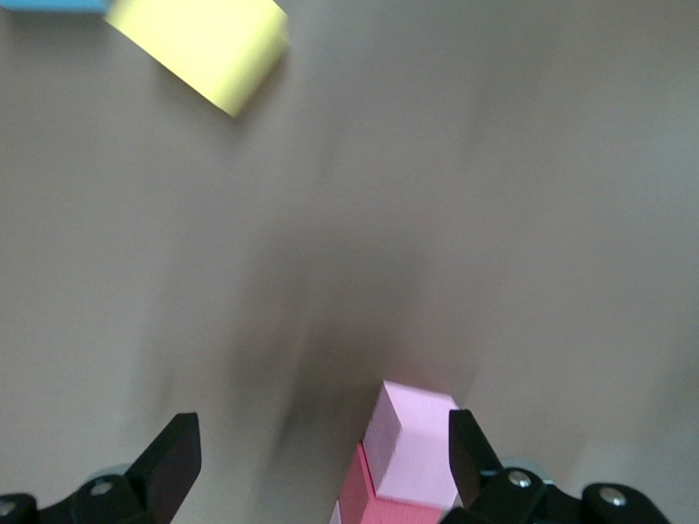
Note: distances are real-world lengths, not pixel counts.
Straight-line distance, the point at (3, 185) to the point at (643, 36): 18.1 inches.
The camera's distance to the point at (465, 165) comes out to 12.4 inches.
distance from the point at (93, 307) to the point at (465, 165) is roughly 11.5 inches
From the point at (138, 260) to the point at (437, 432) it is 9.8 inches.
